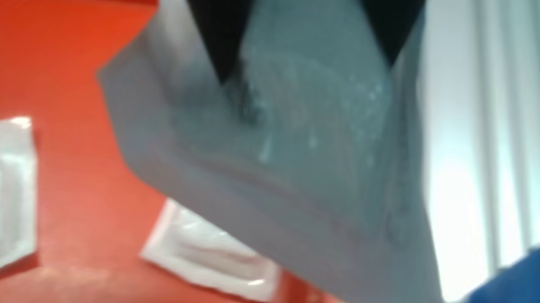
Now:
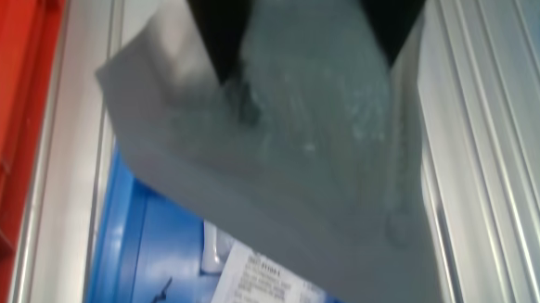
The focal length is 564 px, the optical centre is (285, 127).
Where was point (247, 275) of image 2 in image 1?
out of view
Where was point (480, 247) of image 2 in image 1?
out of view
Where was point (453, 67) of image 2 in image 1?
out of view
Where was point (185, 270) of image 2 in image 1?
out of view
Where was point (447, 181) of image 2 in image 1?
out of view
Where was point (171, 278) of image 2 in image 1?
out of view
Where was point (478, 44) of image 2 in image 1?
out of view
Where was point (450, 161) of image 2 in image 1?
out of view
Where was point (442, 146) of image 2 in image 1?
out of view
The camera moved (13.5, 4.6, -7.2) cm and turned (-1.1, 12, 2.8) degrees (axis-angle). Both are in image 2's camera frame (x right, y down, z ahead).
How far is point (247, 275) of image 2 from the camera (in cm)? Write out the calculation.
Match in image 1: out of view, so can't triangulate
Depth ≈ 32.8 cm
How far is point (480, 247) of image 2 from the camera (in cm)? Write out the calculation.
Match in image 1: out of view, so can't triangulate
Depth ≈ 41.8 cm
